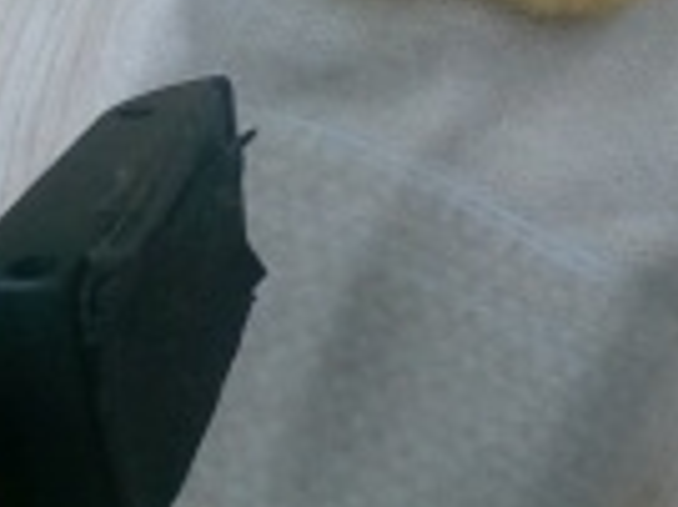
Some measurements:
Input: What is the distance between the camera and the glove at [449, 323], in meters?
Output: 0.124 m
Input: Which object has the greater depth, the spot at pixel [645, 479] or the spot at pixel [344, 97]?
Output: The spot at pixel [645, 479]
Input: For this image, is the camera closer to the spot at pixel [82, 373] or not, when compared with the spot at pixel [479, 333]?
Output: Yes
